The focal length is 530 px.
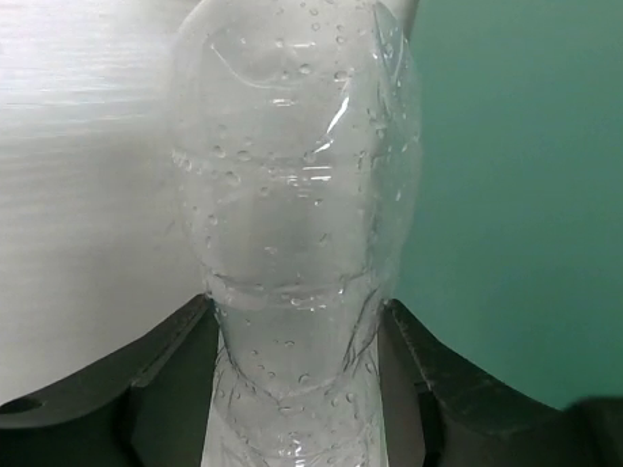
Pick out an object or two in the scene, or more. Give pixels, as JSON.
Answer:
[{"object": "clear bottle", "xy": [293, 190]}]

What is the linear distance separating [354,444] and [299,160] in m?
0.081

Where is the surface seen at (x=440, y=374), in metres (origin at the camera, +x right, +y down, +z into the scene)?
(0.022, 0.024, 0.089)

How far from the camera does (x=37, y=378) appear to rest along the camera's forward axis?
18.5 centimetres

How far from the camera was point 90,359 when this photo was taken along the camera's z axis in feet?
0.621

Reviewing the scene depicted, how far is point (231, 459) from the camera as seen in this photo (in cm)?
14.9

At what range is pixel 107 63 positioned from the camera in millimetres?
159

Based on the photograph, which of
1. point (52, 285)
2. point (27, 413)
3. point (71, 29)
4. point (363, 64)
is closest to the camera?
point (27, 413)

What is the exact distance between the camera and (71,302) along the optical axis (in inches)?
7.08

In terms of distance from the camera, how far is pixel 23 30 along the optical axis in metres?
0.149

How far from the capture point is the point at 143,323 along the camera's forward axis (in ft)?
0.629

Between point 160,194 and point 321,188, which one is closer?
point 321,188

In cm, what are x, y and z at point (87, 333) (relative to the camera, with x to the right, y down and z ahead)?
(-7.8, 3.5, 18.6)

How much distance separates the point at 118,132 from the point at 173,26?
0.036 metres

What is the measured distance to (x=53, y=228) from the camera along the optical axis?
170mm

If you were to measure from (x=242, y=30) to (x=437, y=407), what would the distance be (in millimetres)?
95

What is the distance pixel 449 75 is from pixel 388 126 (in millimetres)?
27
